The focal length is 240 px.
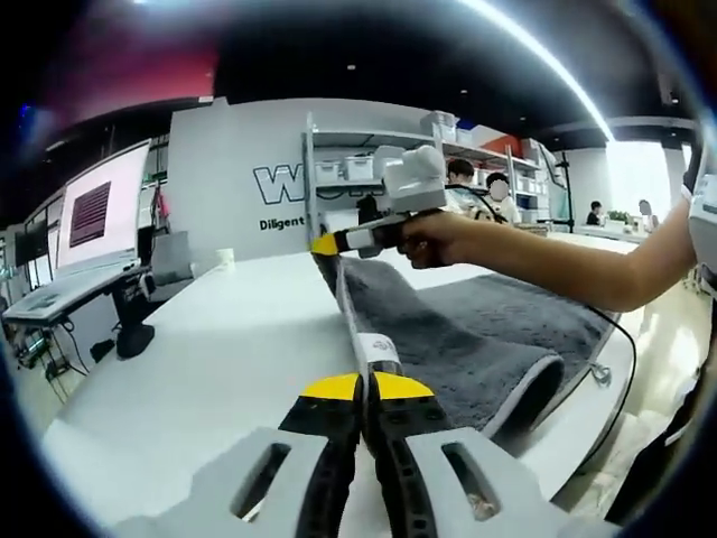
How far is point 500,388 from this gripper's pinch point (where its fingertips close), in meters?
0.120

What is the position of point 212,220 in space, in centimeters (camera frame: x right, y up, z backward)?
(-188.2, 60.3, -249.8)

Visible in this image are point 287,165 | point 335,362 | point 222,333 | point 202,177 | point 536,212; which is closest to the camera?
point 335,362

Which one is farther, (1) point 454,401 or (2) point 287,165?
(2) point 287,165

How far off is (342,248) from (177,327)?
1.138ft

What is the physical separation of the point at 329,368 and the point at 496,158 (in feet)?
13.951

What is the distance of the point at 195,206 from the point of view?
7.696 feet

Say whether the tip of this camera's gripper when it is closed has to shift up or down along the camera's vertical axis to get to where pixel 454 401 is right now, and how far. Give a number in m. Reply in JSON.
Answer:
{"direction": "down", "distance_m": 0.050}

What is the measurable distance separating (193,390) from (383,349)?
0.215 metres

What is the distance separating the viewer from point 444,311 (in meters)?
0.339

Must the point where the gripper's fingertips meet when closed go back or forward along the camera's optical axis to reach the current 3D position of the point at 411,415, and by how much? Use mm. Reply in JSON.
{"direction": "back", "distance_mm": 53}

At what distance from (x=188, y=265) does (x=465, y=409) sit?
2918 mm

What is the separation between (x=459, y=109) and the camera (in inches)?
130.18

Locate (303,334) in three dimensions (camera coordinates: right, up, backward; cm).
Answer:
(-8.4, -9.3, -31.7)

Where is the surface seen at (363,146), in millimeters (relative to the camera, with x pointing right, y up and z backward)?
(12, 1685, -2972)

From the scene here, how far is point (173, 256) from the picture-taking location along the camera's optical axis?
6.552ft

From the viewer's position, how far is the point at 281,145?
281.5cm

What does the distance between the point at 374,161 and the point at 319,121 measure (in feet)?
3.773

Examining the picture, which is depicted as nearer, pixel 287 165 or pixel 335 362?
pixel 335 362

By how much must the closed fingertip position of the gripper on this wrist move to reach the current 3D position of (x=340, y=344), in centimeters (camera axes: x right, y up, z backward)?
(-2.6, -4.5, -16.1)

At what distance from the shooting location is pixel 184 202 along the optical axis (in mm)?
2257

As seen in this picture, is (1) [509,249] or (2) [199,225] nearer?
(1) [509,249]

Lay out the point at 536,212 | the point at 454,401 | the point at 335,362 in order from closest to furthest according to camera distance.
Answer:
the point at 454,401
the point at 335,362
the point at 536,212

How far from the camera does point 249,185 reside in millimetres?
2739

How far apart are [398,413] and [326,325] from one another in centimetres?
27.7

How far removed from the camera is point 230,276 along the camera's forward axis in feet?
2.462

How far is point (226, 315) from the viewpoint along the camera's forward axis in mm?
392
